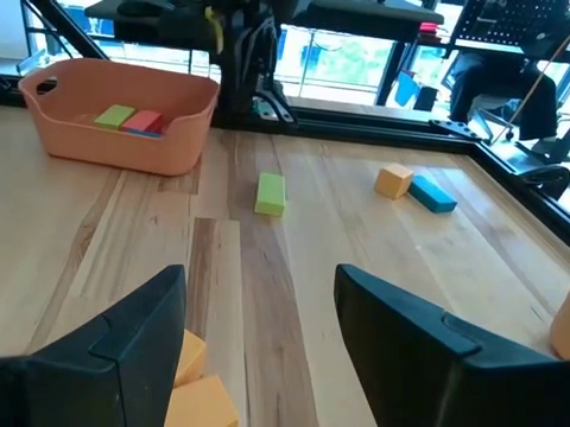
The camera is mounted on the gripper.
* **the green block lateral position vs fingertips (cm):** right 3.1
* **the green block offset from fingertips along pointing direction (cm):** 29.3
